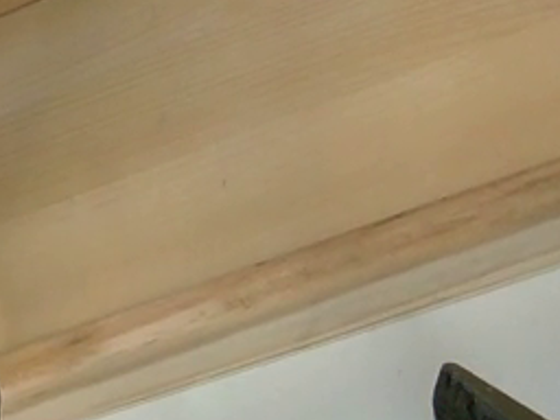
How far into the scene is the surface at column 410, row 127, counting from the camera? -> Close to 346 mm.
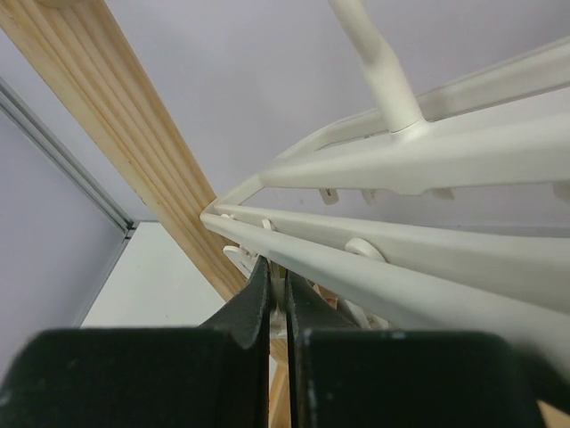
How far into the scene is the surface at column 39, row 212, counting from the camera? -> Close to 717 mm.
